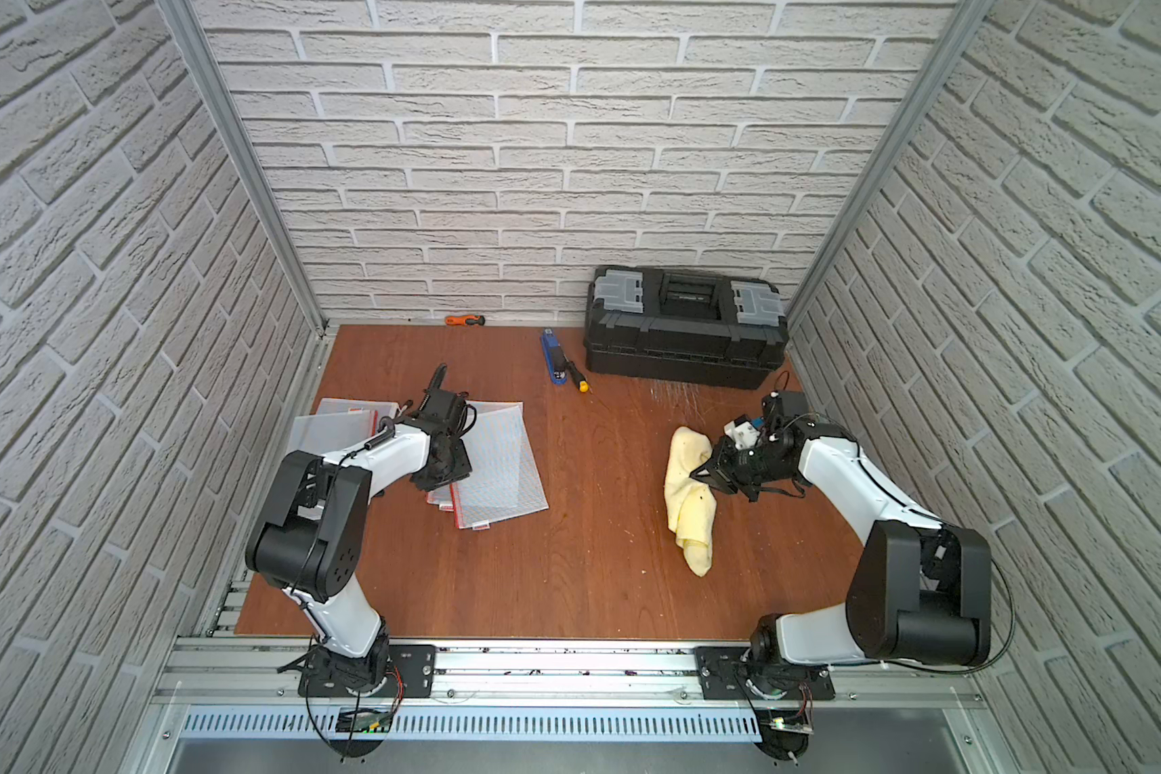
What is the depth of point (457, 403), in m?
0.812
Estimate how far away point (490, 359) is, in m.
1.171
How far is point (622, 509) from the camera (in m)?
0.930
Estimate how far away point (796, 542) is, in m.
0.892
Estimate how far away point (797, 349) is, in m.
1.248
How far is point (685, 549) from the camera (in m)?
0.843
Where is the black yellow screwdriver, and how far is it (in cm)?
(582, 384), 108.7 cm
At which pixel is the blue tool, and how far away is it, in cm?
(557, 366), 109.1 cm
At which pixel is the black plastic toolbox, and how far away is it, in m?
(710, 333), 0.987 m
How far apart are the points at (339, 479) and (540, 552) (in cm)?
48.8
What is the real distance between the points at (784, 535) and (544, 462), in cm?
46.6
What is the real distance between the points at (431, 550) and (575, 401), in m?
0.430
